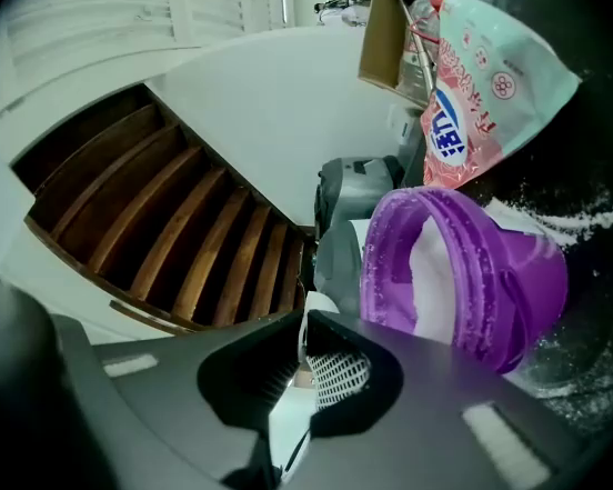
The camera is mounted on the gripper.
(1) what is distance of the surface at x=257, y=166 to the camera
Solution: 1272 millimeters
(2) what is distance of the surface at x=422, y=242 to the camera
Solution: 168 millimeters
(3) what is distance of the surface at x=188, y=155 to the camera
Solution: 996 millimeters
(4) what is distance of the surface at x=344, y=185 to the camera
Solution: 862 millimeters
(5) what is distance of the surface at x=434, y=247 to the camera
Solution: 149 millimeters
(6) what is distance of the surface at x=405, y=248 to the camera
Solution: 186 millimeters
